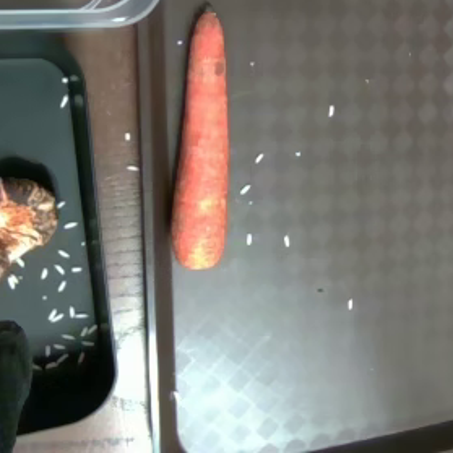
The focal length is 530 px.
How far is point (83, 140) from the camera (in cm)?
27.3
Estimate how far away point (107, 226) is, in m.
0.284
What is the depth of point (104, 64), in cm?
27.3
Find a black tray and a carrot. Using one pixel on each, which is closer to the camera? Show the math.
Black tray: pixel (335, 345), depth ~ 33.6 cm
Carrot: pixel (202, 182), depth ~ 27.6 cm
Comparison: 27.6 < 33.6
Closer to the camera: carrot
